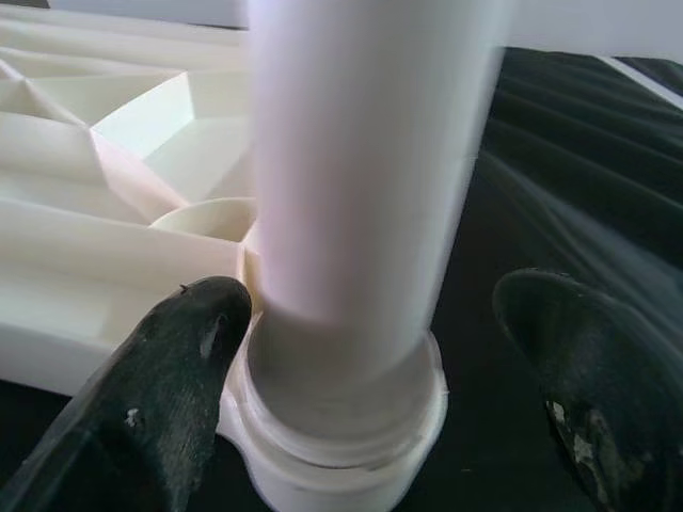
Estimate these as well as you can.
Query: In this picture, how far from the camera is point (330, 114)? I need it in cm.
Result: 5.8 centimeters
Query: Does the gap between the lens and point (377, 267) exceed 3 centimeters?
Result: Yes
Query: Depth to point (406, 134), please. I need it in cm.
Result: 6.1 centimeters
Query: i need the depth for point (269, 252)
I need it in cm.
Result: 7.8 centimeters
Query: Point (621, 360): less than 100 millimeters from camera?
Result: Yes
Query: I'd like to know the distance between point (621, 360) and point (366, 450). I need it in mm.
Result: 53 millimeters
